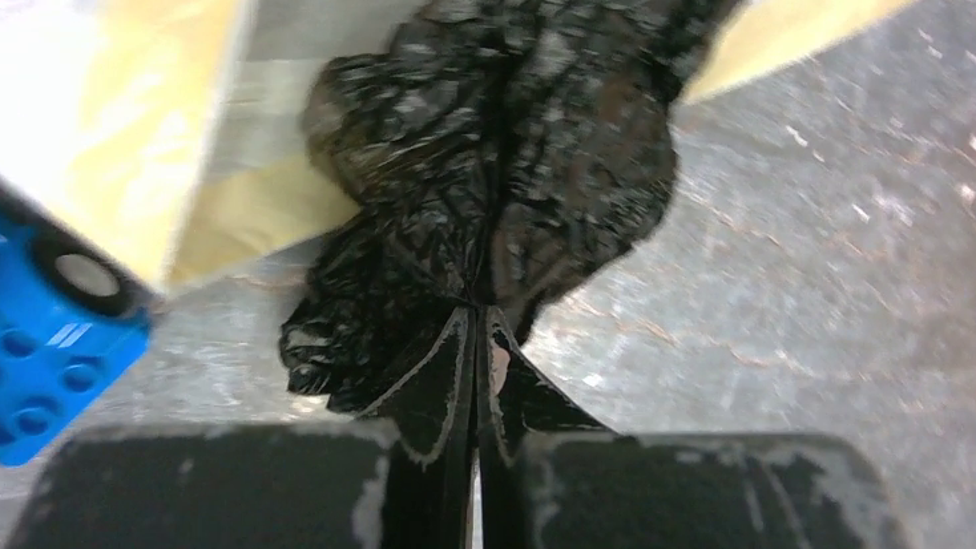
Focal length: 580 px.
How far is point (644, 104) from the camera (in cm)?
15.0
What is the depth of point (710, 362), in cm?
26.0
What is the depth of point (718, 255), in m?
0.24
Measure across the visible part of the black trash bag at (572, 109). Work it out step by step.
Real size ~ 14.2 cm
Opposite edges: (308, 277), (736, 6)
Size in pixels = sqrt((736 - 308)**2 + (277 - 6)**2) = 507 px
